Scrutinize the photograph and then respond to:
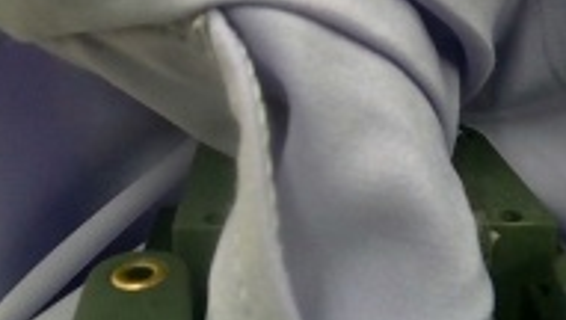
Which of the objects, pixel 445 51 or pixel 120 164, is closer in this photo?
pixel 445 51

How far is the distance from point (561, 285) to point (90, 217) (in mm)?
77

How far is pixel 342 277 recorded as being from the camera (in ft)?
0.244

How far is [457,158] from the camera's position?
98 millimetres

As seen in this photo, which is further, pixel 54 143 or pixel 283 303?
pixel 54 143

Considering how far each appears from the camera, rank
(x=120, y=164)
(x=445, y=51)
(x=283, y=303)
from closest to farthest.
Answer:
1. (x=283, y=303)
2. (x=445, y=51)
3. (x=120, y=164)

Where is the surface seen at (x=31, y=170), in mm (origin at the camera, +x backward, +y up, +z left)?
(-111, -2, 44)

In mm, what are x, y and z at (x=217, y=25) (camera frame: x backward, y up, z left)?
(-74, 16, 8)

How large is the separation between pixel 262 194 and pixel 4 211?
64 mm

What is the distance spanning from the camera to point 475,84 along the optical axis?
0.096m

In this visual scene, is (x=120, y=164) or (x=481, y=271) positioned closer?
(x=481, y=271)

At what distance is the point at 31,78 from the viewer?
3.96 inches

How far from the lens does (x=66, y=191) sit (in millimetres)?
113

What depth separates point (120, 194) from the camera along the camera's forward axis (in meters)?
0.112

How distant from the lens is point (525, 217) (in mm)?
82

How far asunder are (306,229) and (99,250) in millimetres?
46

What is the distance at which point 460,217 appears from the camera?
77mm

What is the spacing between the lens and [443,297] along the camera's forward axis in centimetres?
7.3

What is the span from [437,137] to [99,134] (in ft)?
0.185

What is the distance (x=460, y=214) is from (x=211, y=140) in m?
0.038

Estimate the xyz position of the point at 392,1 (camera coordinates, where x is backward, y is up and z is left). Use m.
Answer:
(-0.082, 0.020, -0.014)

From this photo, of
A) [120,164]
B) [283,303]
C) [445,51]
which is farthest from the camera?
[120,164]

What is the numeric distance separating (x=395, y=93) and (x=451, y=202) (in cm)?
1.5
